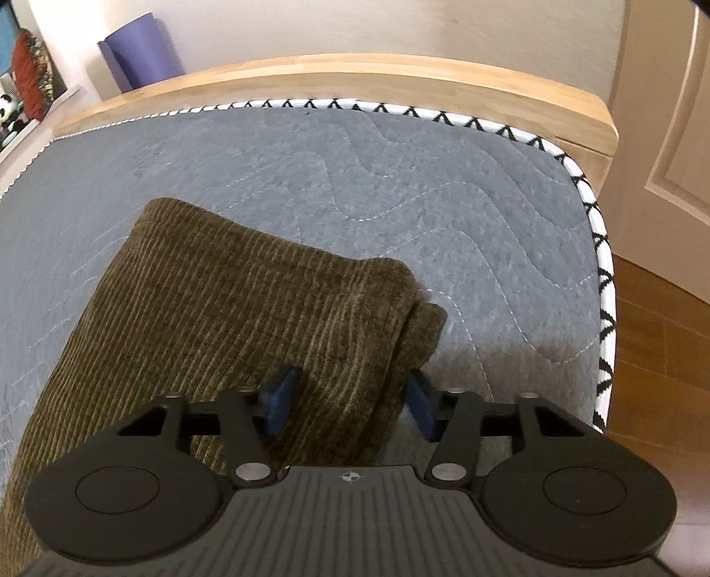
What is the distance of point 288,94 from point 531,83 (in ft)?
0.885

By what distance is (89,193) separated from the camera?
346 millimetres

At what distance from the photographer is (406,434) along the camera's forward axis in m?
0.138

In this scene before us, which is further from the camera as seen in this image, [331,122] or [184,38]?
[184,38]

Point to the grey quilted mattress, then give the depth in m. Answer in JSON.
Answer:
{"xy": [400, 187], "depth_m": 0.227}

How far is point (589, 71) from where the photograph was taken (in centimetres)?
38.2

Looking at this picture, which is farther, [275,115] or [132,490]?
[275,115]

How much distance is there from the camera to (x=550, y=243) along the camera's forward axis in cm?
18.3

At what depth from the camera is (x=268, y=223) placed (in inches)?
8.94

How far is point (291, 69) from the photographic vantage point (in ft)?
1.036

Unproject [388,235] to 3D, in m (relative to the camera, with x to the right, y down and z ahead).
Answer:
(0.022, -0.040, 0.204)

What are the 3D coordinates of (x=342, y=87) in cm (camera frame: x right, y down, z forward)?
(-1.1, -22.5, 29.9)

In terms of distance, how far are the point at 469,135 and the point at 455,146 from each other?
0.025 m

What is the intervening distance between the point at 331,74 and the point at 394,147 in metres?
0.129

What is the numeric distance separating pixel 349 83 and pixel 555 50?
45.2cm

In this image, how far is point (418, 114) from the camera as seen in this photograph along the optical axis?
0.913 feet

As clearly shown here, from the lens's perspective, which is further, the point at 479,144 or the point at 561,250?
the point at 479,144

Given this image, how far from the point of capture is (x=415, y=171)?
0.234 metres
